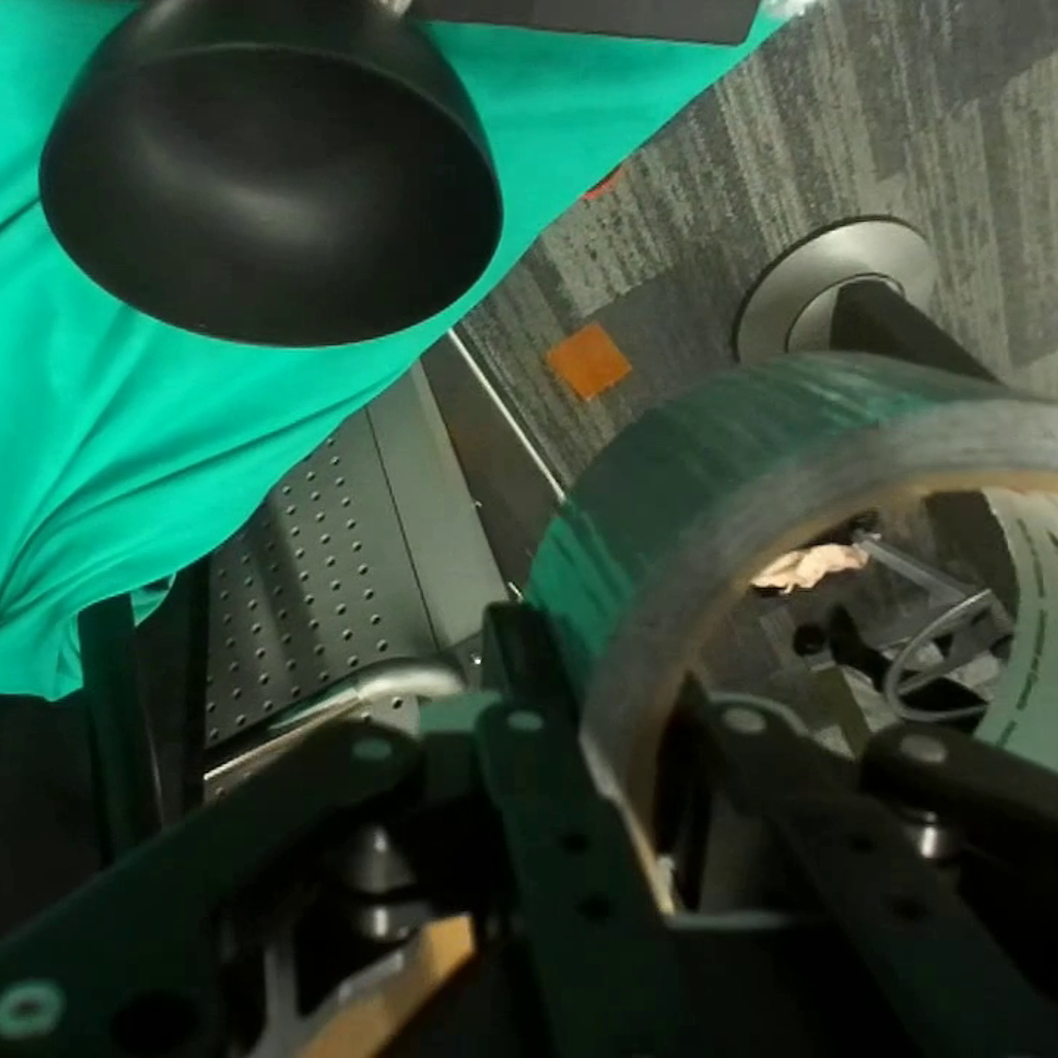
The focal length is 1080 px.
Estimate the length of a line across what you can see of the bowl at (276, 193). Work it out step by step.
True size ≈ 15.7 cm
Edge pixels: (40, 174), (495, 174)
Size in pixels = 495 − 40 = 455 px
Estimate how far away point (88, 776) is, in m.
0.59
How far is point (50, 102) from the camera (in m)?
0.42
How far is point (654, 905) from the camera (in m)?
0.09
